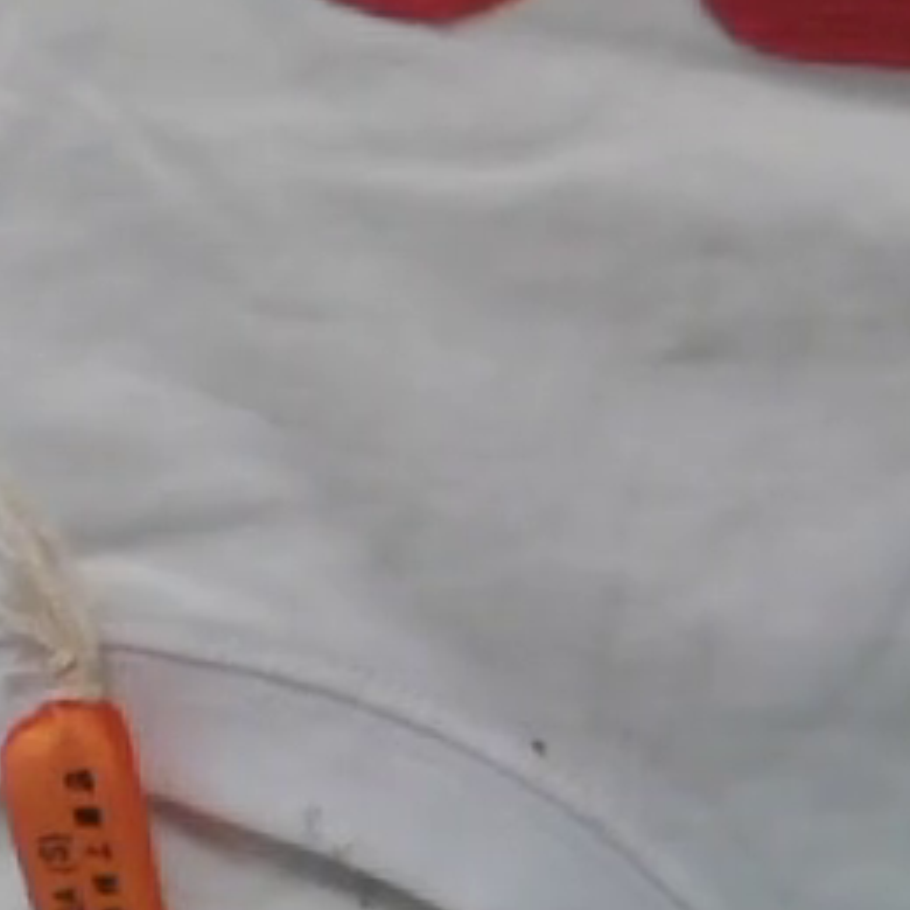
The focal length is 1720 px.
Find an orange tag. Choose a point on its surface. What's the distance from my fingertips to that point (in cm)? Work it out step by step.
Where the fingertips would meet: pixel (444, 680), depth ≈ 12.0 cm
Orange tag: pixel (96, 876), depth ≈ 19.2 cm
Ahead = object depth − fingertip depth = 19.2 − 12.0 = 7.2 cm
Right of the fingertips ≈ -3.8 cm
Down from the fingertips ≈ 4.1 cm
Total distance = √(ahead² + right² + down²) = √(7.2² + (-3.8)² + 4.1²) = 9.1 cm
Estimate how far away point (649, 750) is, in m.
0.200
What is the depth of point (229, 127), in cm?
19.4
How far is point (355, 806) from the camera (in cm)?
20.3
